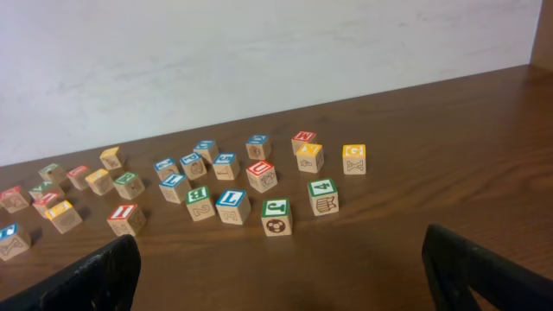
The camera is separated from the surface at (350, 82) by 602 mm.
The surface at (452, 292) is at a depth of 81 mm.
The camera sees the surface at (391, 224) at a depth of 306 mm.
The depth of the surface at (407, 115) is 506 mm.
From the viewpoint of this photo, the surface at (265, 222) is 313 mm away.
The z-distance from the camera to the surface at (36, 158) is 657 mm.
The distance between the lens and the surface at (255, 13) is 527 mm.
